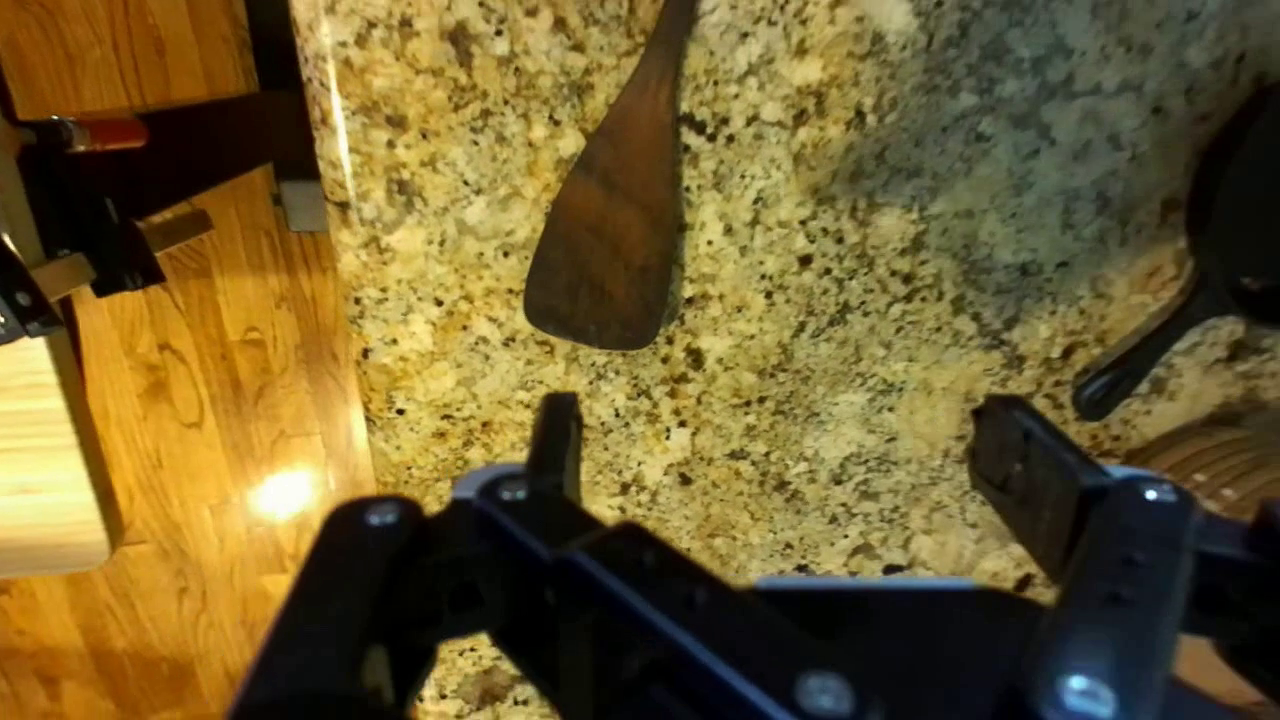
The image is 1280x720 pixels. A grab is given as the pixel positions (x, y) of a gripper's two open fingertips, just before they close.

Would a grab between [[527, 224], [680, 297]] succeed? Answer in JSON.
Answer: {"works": true}

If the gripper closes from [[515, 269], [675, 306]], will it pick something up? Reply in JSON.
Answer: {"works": true}

